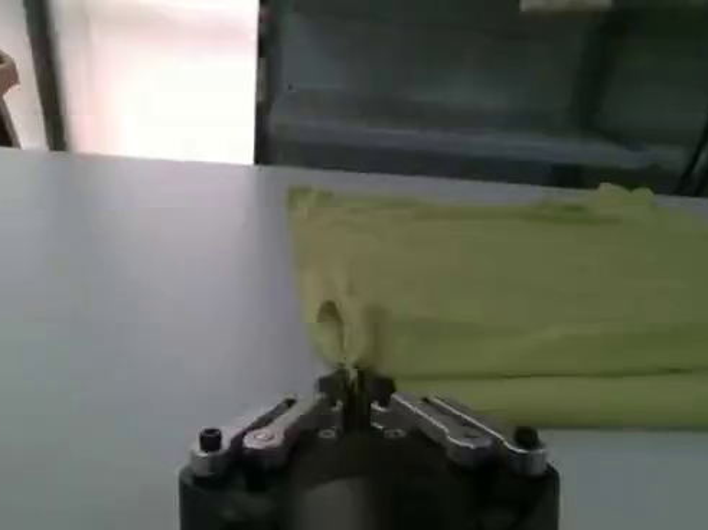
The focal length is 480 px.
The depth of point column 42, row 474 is 0.16 meters.
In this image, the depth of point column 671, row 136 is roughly 1.13 meters.
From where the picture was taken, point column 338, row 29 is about 1.26 meters away.
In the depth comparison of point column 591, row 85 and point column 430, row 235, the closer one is point column 430, row 235.
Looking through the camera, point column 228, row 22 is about 1.38 meters away.
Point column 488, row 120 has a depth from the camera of 1.21 meters.
